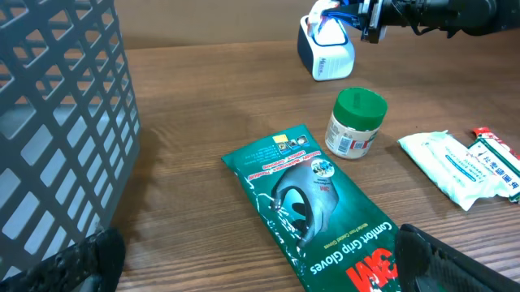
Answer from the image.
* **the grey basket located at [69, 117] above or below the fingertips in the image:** above
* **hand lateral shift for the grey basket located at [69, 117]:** 14 cm to the left
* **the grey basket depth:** 19 cm
